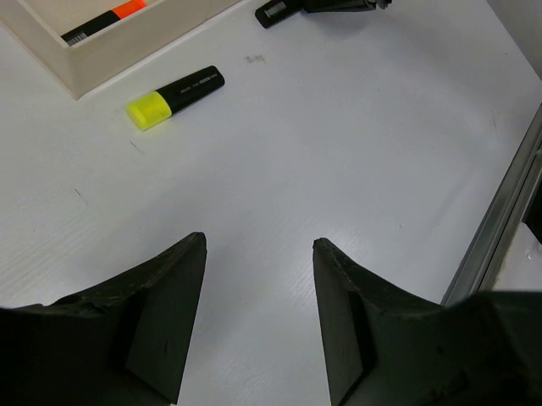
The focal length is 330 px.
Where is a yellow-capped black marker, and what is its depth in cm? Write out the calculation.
Pixel: (157, 106)
Endpoints: (169, 84), (182, 109)
Size in the image = sqrt((182 - 169)^2 + (109 - 84)^2) = 28 px
Physical size: about 2.6 cm
Distance from the camera = focal length * physical size / size in the image = 330 * 2.6 / 28 = 30.6 cm
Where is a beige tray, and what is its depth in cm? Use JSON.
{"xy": [83, 65], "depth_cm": 25.8}
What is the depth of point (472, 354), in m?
0.038
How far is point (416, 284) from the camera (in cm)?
41.8
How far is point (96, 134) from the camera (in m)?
0.294
